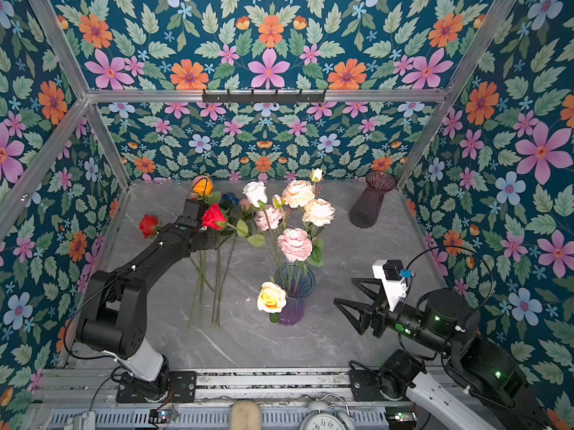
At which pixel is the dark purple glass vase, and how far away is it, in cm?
(365, 213), 107.8 cm
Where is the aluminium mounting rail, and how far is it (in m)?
(314, 385), 0.767 m
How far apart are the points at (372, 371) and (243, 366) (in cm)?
33.8
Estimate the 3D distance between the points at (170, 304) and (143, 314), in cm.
43.5
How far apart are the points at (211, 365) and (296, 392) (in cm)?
23.5
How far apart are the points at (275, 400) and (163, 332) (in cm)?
36.2
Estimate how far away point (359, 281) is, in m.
0.65
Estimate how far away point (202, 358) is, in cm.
80.1
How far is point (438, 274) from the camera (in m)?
1.01
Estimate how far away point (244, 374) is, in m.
0.78
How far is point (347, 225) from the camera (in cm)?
108.7
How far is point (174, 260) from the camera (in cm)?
61.7
